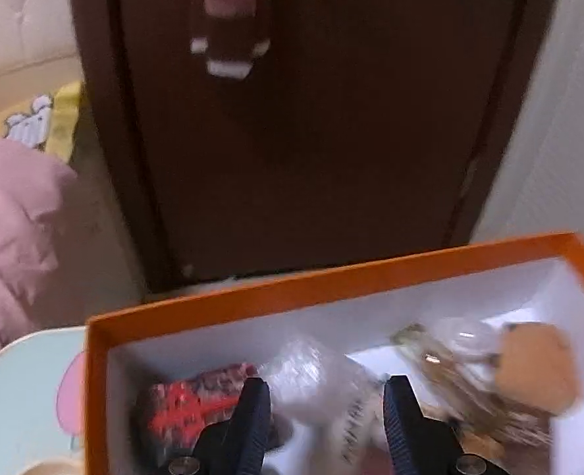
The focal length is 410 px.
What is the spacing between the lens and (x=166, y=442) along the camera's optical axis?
0.449ft

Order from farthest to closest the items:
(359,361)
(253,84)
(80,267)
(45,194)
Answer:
(253,84), (80,267), (45,194), (359,361)

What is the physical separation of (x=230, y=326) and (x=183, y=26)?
0.539 m

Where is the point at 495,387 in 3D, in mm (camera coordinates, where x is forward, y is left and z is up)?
(159, -93, -67)

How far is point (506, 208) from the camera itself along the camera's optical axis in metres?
0.843

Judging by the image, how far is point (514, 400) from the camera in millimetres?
153

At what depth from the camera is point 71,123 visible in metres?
0.544

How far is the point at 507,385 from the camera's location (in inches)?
6.20

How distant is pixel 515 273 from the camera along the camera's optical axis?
0.183 metres

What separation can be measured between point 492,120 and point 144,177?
68.1 cm

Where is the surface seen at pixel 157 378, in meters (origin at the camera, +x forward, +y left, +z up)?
(0.165, 0.061, -0.061)

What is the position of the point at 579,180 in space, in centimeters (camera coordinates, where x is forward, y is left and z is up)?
(61.0, -52.5, 12.1)

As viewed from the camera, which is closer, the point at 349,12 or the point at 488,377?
the point at 488,377

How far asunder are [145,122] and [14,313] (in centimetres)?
40.5

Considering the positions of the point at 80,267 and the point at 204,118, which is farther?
the point at 204,118

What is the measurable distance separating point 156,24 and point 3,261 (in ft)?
1.293

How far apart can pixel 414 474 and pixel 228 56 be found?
0.542 metres

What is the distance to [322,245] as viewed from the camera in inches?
36.22

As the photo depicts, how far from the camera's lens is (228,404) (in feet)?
0.492

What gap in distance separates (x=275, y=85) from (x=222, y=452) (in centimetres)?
63.1

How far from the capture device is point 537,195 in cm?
73.6

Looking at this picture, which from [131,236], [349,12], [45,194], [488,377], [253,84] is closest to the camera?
[488,377]

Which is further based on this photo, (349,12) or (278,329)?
(349,12)
